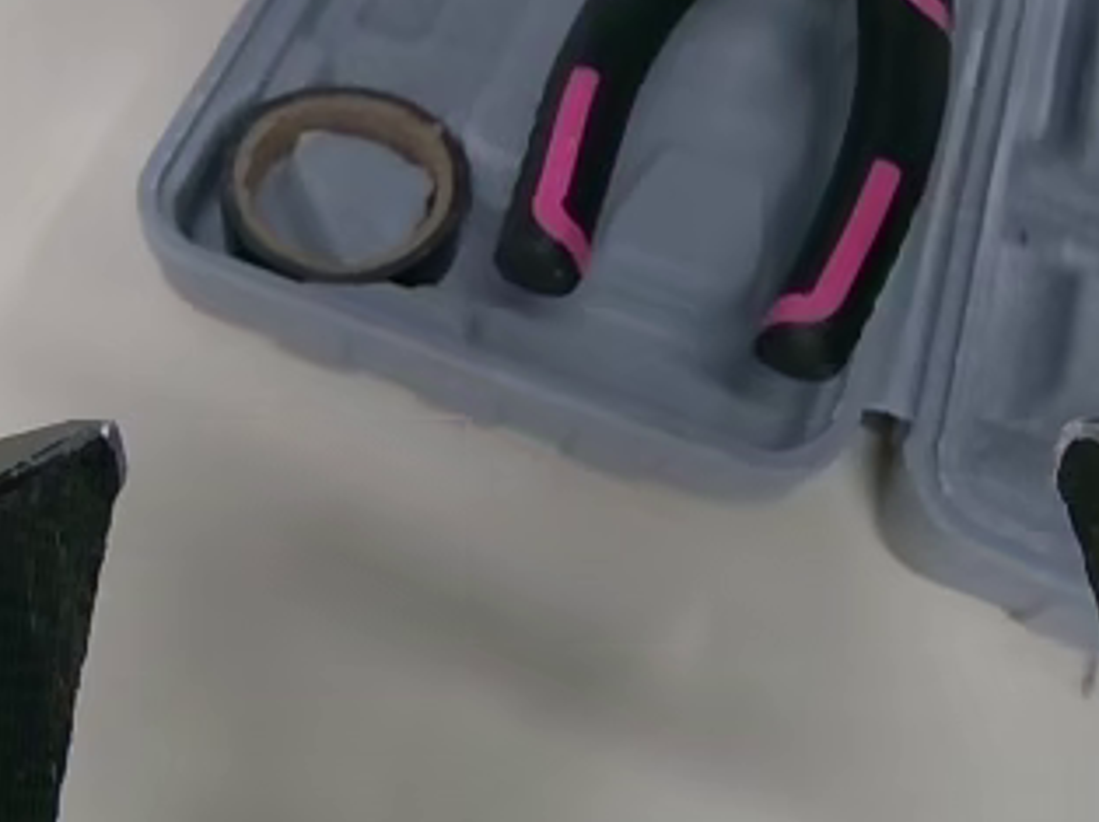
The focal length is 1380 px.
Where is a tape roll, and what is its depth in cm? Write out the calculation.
Location: (369, 117)
Edges: (222, 187), (470, 187)
Apparent size = 470 - 222 = 248 px
Real size ≈ 4.2 cm
Depth = focal length × real size / apparent size = 1380 × 4.2 / 248 = 23.4 cm
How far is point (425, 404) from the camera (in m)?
0.225
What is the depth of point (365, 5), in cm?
26.3
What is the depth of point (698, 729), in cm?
20.3
